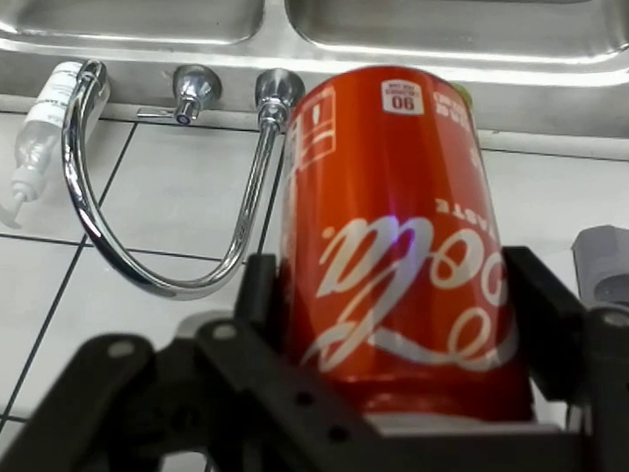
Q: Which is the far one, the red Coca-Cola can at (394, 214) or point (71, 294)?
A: point (71, 294)
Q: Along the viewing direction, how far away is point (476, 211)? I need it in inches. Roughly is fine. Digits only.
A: 6
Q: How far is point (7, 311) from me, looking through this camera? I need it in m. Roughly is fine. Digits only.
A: 0.66
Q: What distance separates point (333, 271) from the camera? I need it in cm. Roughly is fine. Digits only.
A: 14
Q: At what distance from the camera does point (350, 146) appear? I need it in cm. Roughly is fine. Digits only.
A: 16
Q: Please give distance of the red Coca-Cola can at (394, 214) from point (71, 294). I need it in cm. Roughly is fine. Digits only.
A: 60
